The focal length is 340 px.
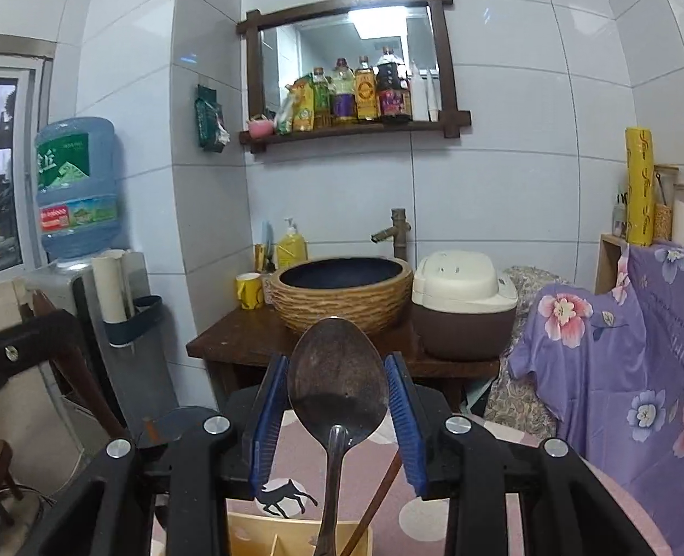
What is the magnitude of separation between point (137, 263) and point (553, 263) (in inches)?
52.94

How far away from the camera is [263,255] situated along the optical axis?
3.776ft

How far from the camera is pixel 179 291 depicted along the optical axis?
878mm

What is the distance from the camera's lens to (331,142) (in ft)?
3.501

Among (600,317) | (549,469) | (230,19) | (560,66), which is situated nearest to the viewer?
(549,469)

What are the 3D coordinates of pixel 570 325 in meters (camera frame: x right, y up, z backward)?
(0.487, -0.102, -0.592)

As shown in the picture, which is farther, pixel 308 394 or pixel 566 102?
pixel 566 102

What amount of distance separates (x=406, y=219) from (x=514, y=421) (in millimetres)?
705

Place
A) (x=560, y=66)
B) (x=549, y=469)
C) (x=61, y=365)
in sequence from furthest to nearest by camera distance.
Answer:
(x=560, y=66) → (x=61, y=365) → (x=549, y=469)

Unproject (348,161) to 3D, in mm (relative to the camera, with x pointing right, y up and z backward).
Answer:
(22, 386, -1073)

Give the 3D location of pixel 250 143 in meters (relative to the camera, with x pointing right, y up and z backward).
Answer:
(-0.315, 0.466, -1.067)

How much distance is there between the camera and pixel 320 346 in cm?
11.3

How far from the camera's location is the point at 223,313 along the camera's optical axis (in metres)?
1.035

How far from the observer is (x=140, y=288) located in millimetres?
868

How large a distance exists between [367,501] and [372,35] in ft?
4.110

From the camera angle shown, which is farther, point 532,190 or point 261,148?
point 261,148

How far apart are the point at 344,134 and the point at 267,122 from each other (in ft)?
0.853

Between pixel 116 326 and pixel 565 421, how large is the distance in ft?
3.481

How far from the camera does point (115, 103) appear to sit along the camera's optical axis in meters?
0.763

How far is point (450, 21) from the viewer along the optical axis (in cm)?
85.0

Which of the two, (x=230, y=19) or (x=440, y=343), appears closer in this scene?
(x=440, y=343)

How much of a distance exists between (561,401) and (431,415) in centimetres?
68.6

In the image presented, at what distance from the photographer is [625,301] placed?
0.670 m
